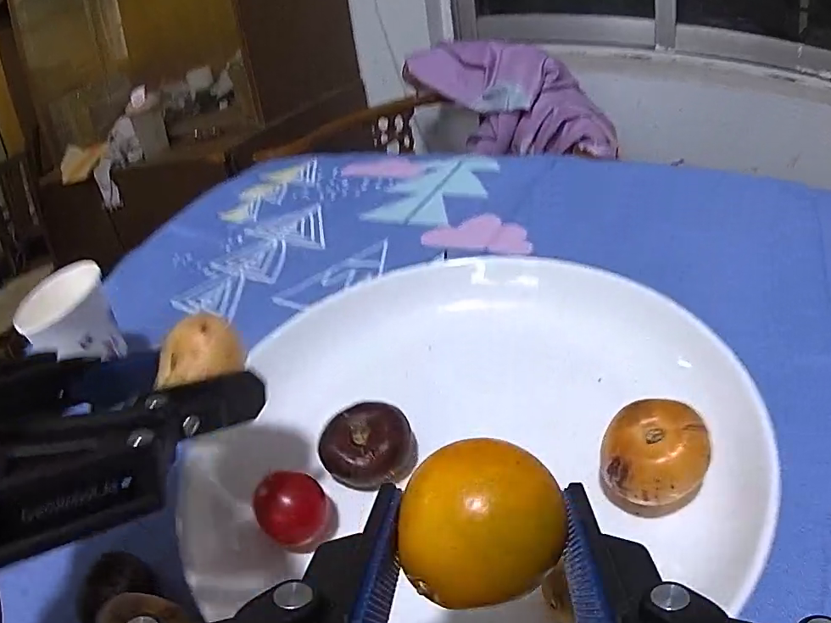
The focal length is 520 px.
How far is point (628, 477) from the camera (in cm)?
18.9
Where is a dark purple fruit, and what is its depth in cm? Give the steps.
Position in the image: (367, 443)
Endpoints: (320, 460), (412, 433)
Apparent size = sqrt((412 - 320)^2 + (460 - 433)^2) = 96 px
True size: about 4.3 cm
Distance from the camera = focal length * true size / apparent size = 520 * 4.3 / 96 = 23.3 cm
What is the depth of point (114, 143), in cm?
103.0
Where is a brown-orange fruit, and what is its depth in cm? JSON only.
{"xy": [655, 456], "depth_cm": 18.6}
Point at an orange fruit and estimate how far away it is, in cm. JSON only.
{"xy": [482, 522], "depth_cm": 9.9}
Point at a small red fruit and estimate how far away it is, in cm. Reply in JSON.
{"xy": [288, 507], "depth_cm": 19.1}
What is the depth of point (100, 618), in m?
0.150
